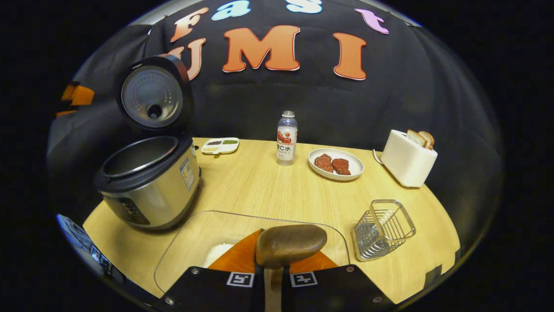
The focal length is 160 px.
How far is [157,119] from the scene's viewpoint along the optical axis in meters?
0.292

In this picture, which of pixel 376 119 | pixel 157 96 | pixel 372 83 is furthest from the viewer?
pixel 376 119

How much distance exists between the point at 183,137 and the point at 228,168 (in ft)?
0.694

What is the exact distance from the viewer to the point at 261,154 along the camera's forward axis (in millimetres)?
598

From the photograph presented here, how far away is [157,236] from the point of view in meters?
0.202

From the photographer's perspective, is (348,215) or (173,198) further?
(348,215)

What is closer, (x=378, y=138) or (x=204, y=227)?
(x=204, y=227)

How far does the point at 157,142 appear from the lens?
30.4 centimetres

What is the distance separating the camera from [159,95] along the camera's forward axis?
0.824ft

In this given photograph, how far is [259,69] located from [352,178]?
0.621 m

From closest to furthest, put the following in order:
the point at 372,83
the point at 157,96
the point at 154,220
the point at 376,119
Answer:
the point at 154,220
the point at 157,96
the point at 372,83
the point at 376,119

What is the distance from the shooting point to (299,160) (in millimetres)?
559

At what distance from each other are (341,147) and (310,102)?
279mm

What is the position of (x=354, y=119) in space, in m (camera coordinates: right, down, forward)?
(0.373, -0.200, 0.652)

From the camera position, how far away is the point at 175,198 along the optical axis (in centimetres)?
23.0

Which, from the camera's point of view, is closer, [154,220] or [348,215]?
[154,220]

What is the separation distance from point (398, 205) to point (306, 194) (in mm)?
228

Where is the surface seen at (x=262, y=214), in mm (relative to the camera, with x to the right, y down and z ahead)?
(-30, 142, 308)

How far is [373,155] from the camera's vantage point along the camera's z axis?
0.623m

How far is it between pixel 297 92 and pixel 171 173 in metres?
0.611

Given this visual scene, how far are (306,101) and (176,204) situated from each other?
652mm

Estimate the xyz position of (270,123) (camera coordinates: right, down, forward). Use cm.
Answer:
(-3.0, -18.0, 72.9)

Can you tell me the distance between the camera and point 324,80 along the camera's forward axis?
0.585 m
